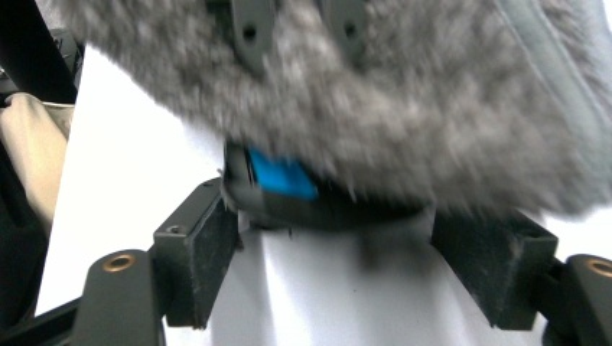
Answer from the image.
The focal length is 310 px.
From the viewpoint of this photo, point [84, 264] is 10 cm away.
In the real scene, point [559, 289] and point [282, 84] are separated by 6 cm, point to point.
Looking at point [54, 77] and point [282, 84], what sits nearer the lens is point [282, 84].
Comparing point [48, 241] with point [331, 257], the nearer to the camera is point [331, 257].
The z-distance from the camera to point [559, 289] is 6 cm.
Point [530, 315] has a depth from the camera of 6 cm.
